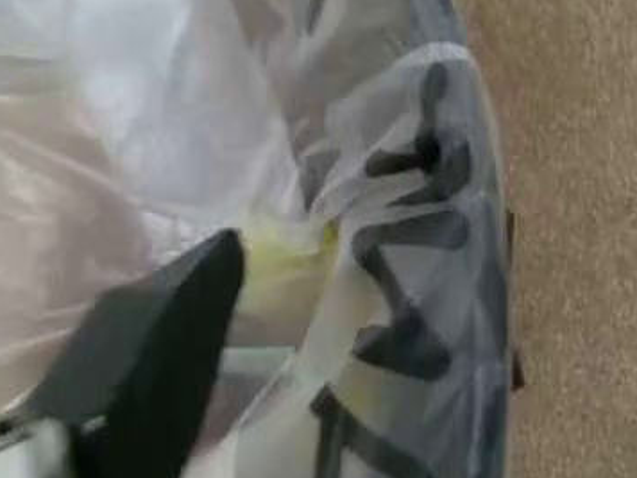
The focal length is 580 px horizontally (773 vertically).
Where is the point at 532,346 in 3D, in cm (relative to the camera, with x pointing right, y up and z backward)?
(13.0, -4.9, -33.7)

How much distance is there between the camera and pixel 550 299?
33.7 cm

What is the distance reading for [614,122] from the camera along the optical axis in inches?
13.21

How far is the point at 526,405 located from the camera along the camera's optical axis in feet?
1.098

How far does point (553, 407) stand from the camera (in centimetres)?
32.8

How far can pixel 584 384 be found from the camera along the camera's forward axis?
32.4 centimetres

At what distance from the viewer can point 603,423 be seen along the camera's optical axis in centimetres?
31.7

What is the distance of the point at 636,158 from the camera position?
32.9 centimetres

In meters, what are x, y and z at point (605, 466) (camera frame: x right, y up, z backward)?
(0.166, -0.099, -0.313)

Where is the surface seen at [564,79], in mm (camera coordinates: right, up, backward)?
(156, 76, -350)

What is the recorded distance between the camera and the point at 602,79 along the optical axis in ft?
1.119

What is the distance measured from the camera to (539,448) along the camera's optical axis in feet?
1.075
